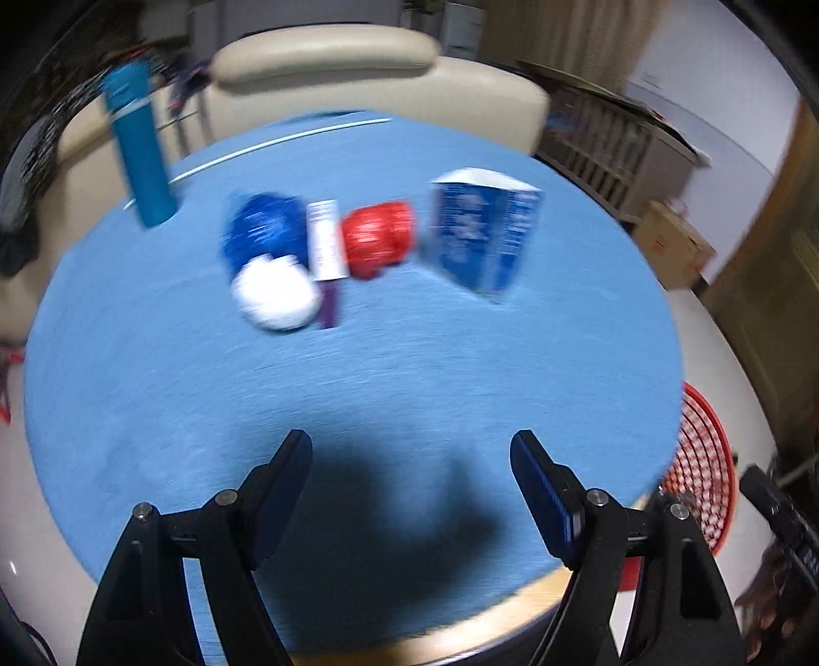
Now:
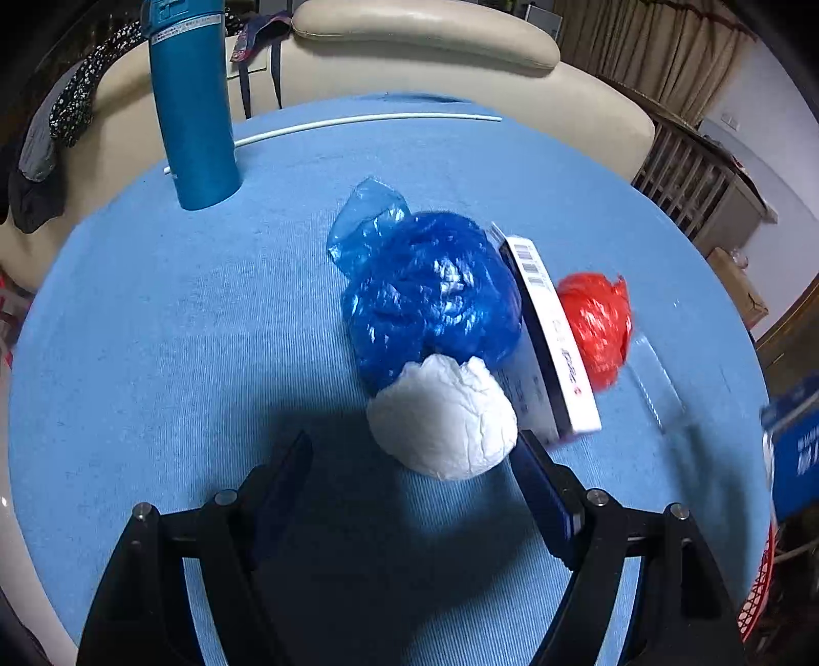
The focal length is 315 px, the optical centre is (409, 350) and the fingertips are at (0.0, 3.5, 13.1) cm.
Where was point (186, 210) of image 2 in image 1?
[146, 228]
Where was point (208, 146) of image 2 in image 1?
[154, 184]
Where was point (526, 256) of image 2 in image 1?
[318, 208]
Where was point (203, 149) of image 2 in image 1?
[152, 187]
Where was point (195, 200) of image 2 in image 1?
[151, 221]
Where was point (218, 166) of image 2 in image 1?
[163, 197]
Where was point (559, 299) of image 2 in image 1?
[340, 227]
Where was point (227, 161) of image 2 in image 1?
[167, 194]
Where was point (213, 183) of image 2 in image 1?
[162, 207]
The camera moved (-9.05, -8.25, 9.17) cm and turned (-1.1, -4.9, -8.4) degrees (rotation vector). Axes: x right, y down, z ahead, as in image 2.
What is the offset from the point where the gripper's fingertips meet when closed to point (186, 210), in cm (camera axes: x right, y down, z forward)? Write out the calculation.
Match in image 1: (146, 228)
Lens distortion: too large to triangulate
Depth by eye: about 20.6 cm
Right of the camera: about -19.7 cm
Down from the camera: about -12.4 cm
From the fingertips = (right, down, depth) - fingertips = (-19.7, -12.4, 20.6) - (0.0, 3.5, 13.1) = (-19.7, -15.9, 7.5) cm
Is that point where the fingertips would close? no
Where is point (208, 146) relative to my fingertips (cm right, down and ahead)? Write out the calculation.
Match in image 1: (154, 184)
Lens distortion: too large to triangulate
Depth by eye: about 17.2 cm
Right of the camera: about -16.0 cm
Down from the camera: about -16.3 cm
From the fingertips = (right, down, depth) - fingertips = (-16.0, -16.3, 17.2) - (0.0, 3.5, 13.1) = (-16.0, -19.8, 4.1) cm
Is that point where the fingertips would close? no
